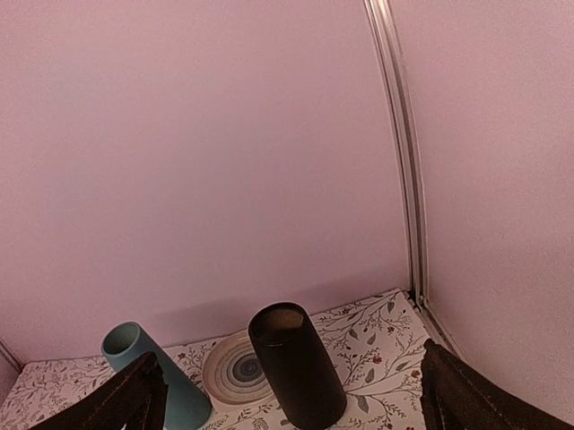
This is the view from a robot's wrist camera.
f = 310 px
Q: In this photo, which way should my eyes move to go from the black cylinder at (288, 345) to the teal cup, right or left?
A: left
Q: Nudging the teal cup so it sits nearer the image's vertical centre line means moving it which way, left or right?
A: right
